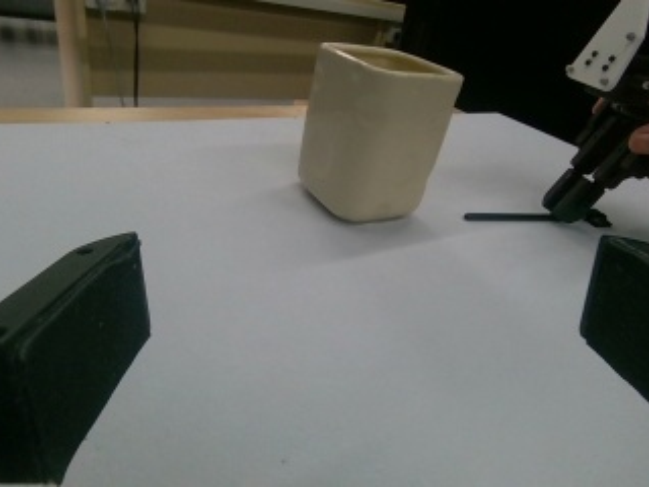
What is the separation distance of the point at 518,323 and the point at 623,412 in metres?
0.066

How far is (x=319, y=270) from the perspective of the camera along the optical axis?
271 millimetres

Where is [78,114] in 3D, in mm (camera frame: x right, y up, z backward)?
(-252, 132, -445)

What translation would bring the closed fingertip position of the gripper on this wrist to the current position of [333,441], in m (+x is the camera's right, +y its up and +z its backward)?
(-0.005, -0.078, -0.065)

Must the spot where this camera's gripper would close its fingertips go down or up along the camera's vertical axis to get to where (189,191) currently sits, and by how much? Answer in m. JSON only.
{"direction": "up", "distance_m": 0.040}

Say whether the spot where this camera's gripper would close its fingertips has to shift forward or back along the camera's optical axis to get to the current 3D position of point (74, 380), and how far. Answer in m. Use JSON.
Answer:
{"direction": "back", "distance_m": 0.045}

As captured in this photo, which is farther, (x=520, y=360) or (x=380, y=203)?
(x=380, y=203)

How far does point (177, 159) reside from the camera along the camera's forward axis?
14.22 inches

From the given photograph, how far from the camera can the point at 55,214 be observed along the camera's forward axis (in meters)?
0.267

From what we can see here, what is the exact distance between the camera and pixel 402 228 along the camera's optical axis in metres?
0.336

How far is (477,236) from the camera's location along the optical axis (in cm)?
34.9

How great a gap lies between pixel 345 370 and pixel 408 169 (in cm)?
15.7

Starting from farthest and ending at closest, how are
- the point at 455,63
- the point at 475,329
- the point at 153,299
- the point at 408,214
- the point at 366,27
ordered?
the point at 366,27 → the point at 455,63 → the point at 408,214 → the point at 475,329 → the point at 153,299

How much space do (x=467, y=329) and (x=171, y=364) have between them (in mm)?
160

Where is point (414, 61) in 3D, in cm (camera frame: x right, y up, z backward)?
(6.7, 13.5, -32.8)

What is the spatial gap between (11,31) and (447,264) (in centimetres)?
400.9

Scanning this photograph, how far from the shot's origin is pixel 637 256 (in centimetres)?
8.1

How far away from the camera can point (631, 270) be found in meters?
0.082

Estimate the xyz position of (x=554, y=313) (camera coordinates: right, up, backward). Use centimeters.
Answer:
(14.7, -4.5, -28.1)

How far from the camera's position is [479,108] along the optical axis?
1.408 m

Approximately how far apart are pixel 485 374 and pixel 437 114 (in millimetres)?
166

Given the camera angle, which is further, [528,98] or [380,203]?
[528,98]

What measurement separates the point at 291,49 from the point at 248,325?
5.535 ft

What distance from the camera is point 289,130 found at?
46.9cm

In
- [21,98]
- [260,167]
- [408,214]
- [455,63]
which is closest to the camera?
[408,214]

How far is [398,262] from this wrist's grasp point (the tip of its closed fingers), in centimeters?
18.8

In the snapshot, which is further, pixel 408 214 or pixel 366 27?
pixel 366 27
